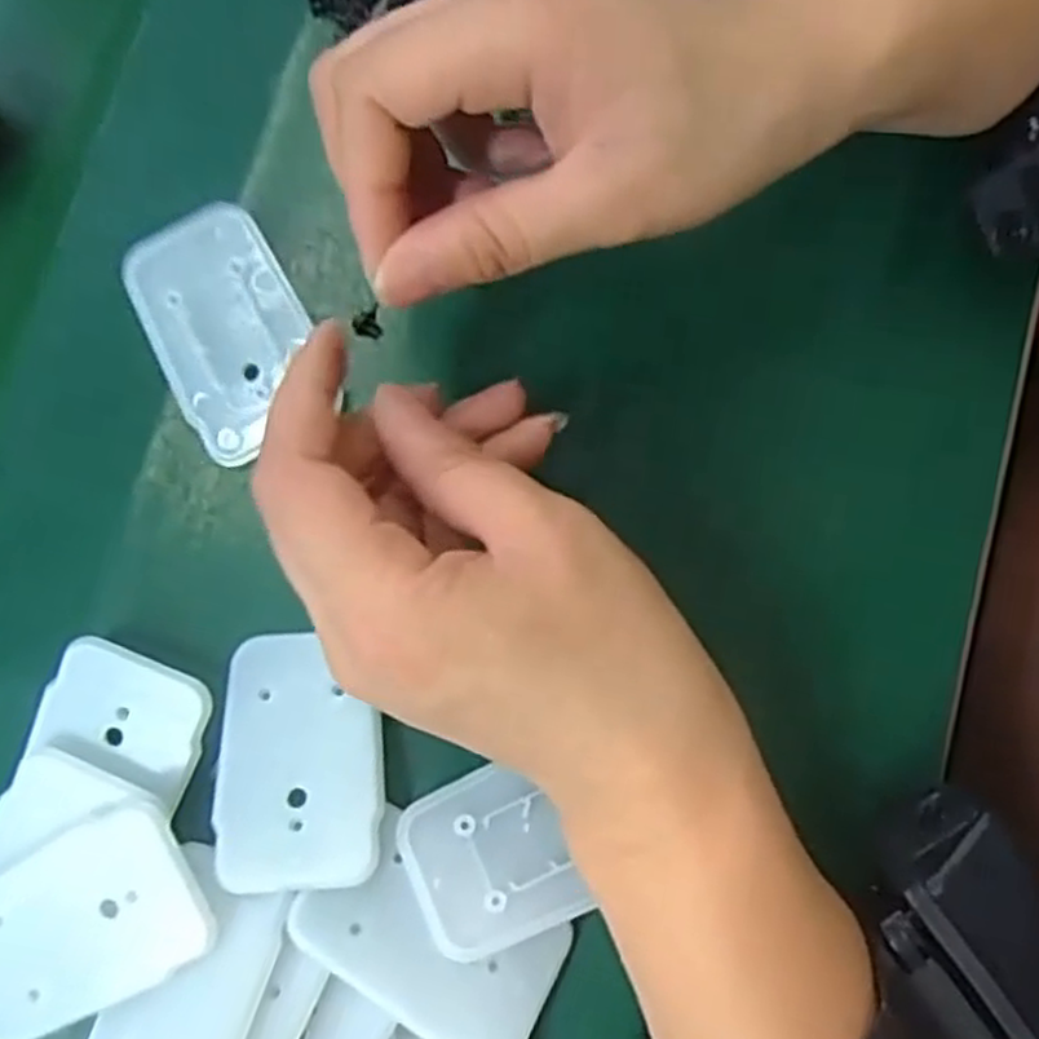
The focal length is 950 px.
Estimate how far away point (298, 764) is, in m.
0.253
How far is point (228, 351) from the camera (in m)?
0.277
